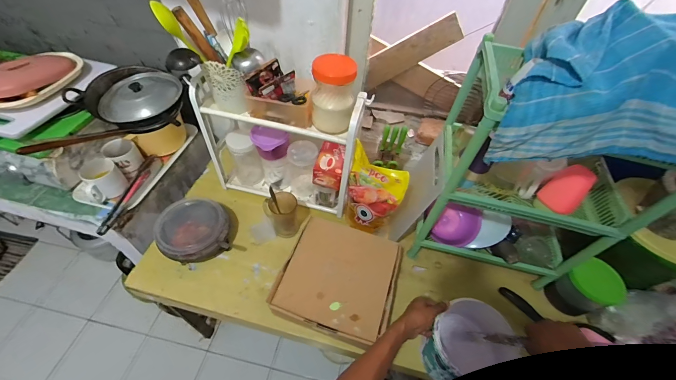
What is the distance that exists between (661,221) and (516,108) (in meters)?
0.538

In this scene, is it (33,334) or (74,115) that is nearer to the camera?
(74,115)

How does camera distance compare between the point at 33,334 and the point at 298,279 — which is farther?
the point at 33,334

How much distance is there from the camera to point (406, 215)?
843mm

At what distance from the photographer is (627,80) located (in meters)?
0.404

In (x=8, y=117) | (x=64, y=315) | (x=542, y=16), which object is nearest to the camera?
(x=542, y=16)

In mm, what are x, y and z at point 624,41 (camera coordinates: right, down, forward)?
(431, -223, 440)

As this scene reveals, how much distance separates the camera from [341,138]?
69.6 cm

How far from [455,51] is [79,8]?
1.401 metres

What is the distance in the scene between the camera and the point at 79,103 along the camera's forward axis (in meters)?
0.824

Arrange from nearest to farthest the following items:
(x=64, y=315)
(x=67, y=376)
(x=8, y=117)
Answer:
(x=8, y=117), (x=67, y=376), (x=64, y=315)

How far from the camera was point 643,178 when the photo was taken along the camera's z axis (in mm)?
790

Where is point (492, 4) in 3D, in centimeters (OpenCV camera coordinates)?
(59.7, -72.0, 113.5)

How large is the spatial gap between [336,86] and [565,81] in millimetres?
404

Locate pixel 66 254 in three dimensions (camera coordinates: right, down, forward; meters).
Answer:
(-1.440, 0.341, 1.552)

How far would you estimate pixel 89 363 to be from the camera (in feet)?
4.250

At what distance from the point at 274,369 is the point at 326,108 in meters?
1.207

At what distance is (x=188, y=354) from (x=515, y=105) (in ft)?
5.036

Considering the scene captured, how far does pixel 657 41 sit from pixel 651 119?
0.358 feet

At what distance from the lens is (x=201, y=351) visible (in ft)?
4.320

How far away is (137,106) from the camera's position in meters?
0.845

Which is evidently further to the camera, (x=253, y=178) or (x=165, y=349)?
(x=165, y=349)

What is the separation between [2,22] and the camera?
1.000 meters
